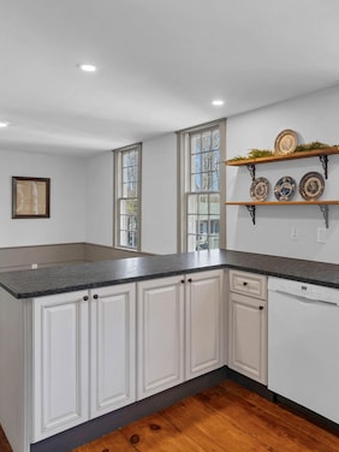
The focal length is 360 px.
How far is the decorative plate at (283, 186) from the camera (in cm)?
327.1
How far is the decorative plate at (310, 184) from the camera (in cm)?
307.4
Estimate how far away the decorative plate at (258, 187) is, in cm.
349.8
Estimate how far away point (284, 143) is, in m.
3.281
